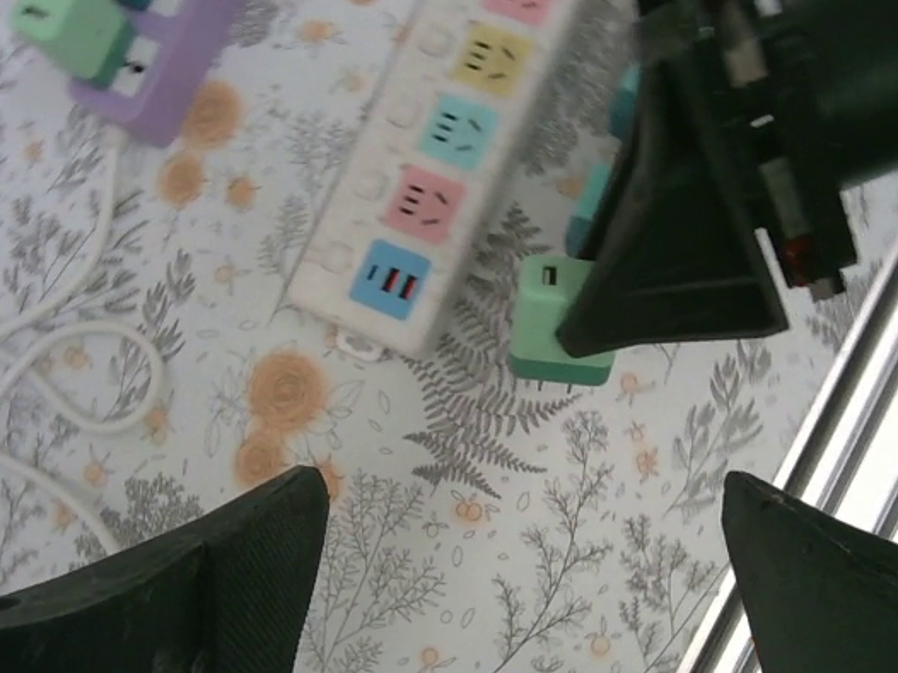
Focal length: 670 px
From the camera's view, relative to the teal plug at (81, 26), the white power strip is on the right.
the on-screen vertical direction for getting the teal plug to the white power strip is down
